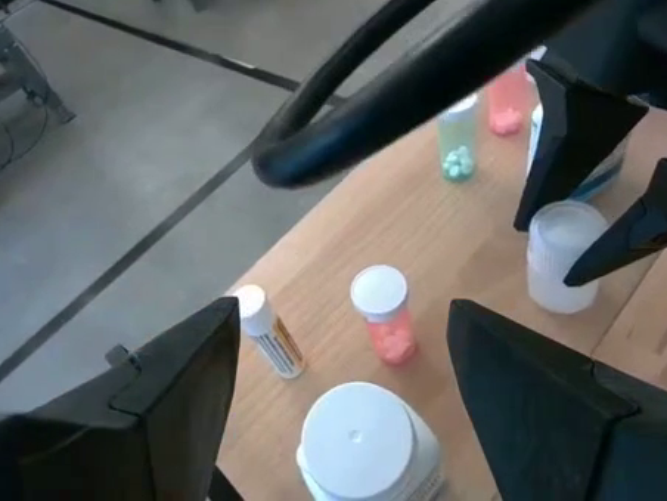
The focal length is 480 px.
If objects are stored in an array ordered by image column, with index 0 at the left, which gets the last index: the bottle at (263, 325) or the white cap at (381, 287)?
Answer:
the white cap
Shifting my gaze from the bottle at (263, 325) to the white cap at (381, 287) in this shot, do my eyes move left or right?
Answer:
right
